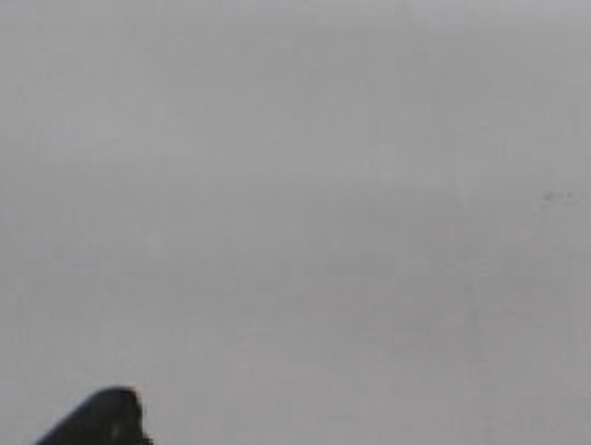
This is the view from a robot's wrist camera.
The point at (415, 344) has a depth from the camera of 35 cm.
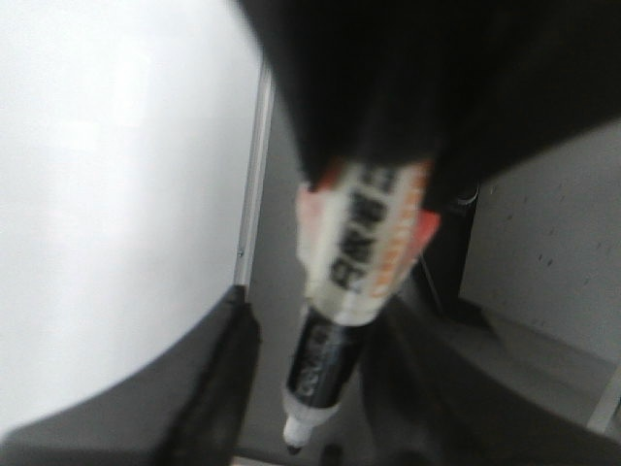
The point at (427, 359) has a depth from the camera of 9 cm.
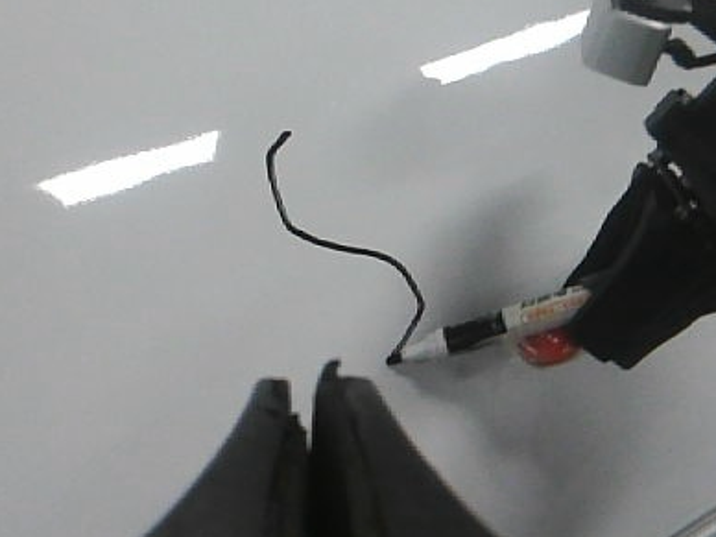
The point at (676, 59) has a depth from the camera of 33 cm.
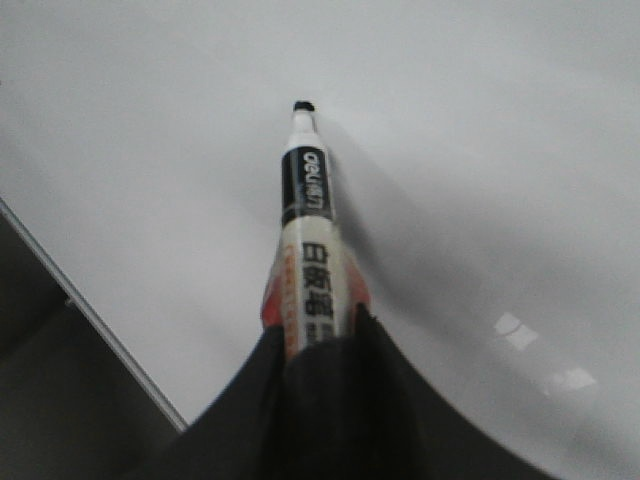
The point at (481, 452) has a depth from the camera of 7 cm.
